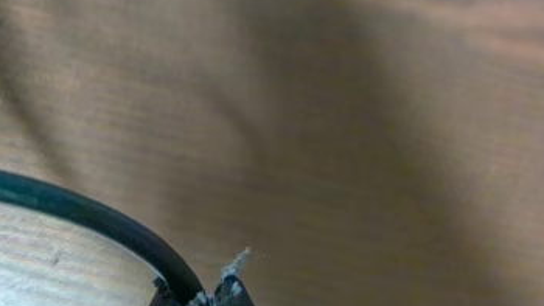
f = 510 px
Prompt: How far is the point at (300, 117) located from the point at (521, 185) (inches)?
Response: ~4.1in

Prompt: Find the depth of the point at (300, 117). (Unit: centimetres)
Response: ~20.9cm

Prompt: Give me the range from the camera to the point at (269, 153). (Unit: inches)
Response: ~7.9in

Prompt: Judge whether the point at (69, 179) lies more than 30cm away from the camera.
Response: no

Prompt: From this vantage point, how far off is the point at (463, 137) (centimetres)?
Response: ~23.2cm

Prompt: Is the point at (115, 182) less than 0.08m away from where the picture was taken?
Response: no

